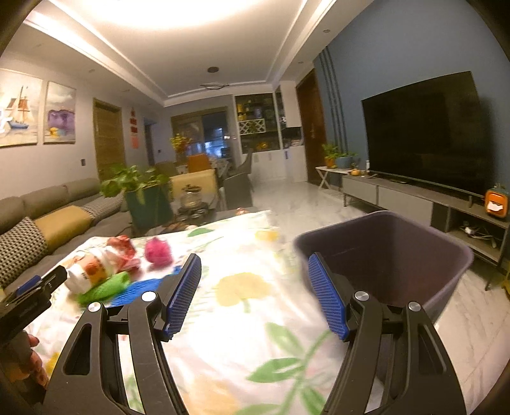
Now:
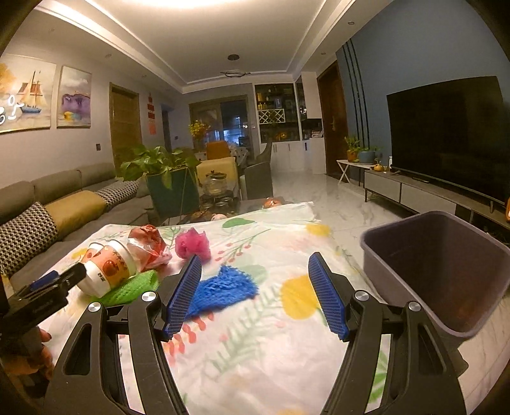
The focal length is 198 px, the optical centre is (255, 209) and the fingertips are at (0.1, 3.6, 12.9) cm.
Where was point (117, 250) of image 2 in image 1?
[96, 255]
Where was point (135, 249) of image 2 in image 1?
[111, 255]
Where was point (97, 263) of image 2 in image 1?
[81, 265]
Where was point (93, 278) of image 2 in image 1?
[78, 277]
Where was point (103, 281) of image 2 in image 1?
[86, 279]
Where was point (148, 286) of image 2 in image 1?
[120, 284]
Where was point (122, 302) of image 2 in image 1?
[100, 298]
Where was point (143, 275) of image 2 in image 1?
[117, 275]
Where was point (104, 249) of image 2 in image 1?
[87, 254]
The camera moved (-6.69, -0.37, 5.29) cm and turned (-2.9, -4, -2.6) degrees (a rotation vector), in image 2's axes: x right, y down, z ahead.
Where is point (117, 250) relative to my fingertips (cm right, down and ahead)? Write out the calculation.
Match in image 1: (96, 255)
Lens distortion: too large to triangulate
Estimated depth: about 23.4 cm
Right of the camera: about -20.2 cm
Down from the camera: about 5.9 cm
Offset = (right, down, depth) - fingertips = (-20.2, 5.9, 23.4) - (0.1, 3.6, 12.9) = (-20.3, 2.3, 10.5) cm
If I closed now, would that point be between the fingertips? no
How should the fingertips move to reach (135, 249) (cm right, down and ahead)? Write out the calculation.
Match in image 1: (111, 255)
Lens distortion: too large to triangulate
Estimated depth: about 25.7 cm
Right of the camera: about -18.2 cm
Down from the camera: about 6.0 cm
Offset = (right, down, depth) - fingertips = (-18.2, 6.0, 25.7) - (0.1, 3.6, 12.9) = (-18.3, 2.4, 12.8) cm
If I closed now, would that point be between the fingertips? no
